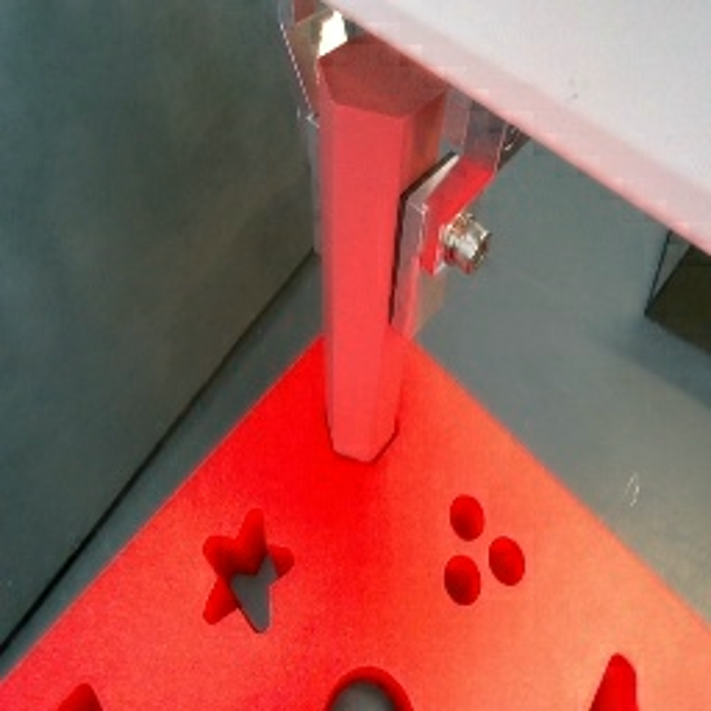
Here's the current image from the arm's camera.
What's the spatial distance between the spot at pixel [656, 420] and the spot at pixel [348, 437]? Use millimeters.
Best guess: 205 mm.
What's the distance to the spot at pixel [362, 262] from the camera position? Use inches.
I'd say 5.5 in.
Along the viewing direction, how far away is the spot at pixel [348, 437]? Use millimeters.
186 mm.
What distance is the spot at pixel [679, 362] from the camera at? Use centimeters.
28.2 cm from the camera.
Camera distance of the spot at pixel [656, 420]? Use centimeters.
It's about 26.4 cm away.
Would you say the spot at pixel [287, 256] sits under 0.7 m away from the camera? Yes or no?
yes
